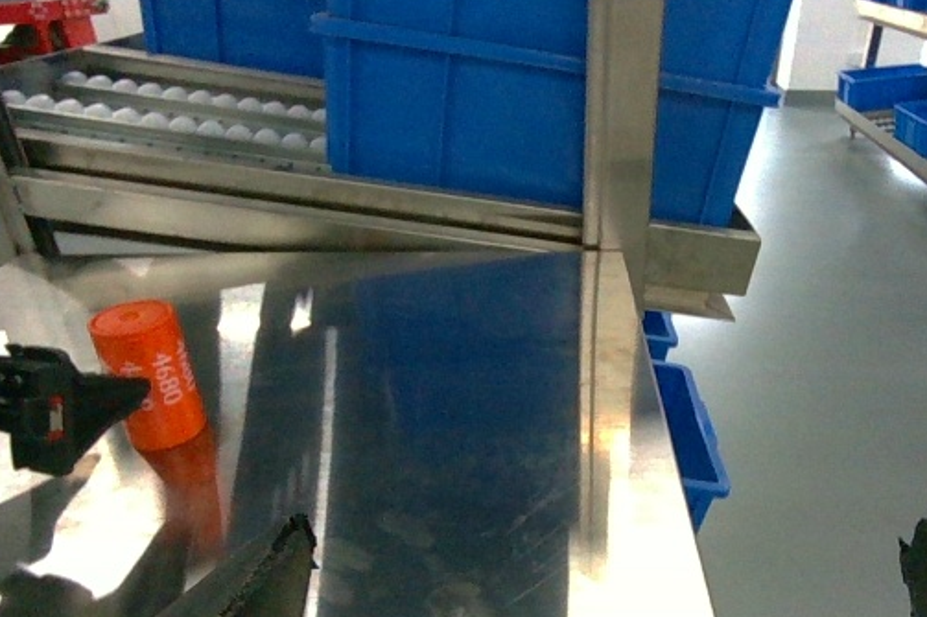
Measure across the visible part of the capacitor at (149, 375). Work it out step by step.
True size ≈ 9.4 cm
Edge pixels: (126, 303), (174, 448)
Size in pixels = √((174 - 126)² + (448 - 303)²) = 153 px
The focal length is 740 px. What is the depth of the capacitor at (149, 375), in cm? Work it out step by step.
Depth = focal length × true size / size in pixels = 740 × 9.4 / 153 = 45.5 cm
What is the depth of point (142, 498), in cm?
42.2
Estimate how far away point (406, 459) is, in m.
0.457
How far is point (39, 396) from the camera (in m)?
0.357
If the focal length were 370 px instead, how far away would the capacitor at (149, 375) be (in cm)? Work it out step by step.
Depth = focal length × true size / size in pixels = 370 × 9.4 / 153 = 22.7 cm
